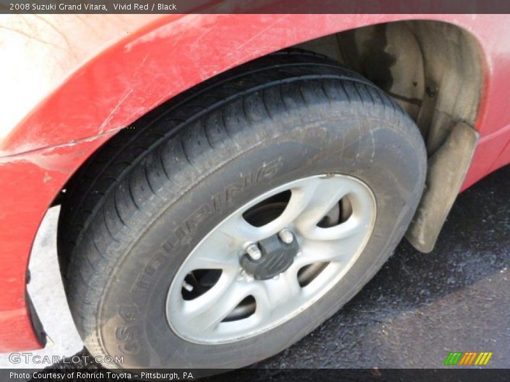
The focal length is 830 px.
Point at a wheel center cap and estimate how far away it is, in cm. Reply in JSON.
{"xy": [270, 258], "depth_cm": 157.0}
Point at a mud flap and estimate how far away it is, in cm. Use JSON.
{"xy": [442, 186], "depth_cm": 172.8}
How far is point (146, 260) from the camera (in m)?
1.39
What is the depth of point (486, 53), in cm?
146.8
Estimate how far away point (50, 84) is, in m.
1.19
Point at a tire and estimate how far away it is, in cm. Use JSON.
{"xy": [211, 185], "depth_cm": 136.7}
